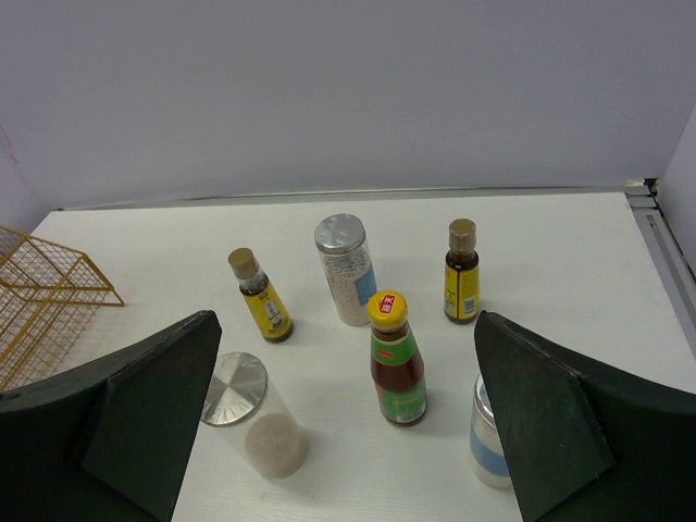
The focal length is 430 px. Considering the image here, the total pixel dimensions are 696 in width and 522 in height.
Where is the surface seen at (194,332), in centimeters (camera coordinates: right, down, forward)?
(-4.4, 2.2, 12.7)

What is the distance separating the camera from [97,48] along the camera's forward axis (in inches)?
25.72

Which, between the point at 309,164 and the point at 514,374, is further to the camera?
the point at 309,164

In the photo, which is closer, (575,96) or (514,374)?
(514,374)

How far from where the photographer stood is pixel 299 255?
0.683 meters

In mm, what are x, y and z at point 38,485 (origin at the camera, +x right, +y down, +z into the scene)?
(-47, 35, 66)

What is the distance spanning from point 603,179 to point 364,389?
20.15 inches

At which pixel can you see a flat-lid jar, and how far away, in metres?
(261, 419), 0.367 metres

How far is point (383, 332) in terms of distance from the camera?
35.7 cm

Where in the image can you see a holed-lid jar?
[344, 272]

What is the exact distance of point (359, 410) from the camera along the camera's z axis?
489 millimetres

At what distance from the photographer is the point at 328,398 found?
0.506m

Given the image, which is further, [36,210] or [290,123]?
[36,210]

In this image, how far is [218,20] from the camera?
23.28 inches

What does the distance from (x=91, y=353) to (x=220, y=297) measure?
200mm

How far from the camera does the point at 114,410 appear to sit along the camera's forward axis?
0.085m

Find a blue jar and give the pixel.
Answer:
[492, 435]

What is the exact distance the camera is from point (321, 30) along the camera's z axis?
22.84 inches

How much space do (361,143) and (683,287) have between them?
49.3cm

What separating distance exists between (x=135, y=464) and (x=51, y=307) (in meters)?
0.759
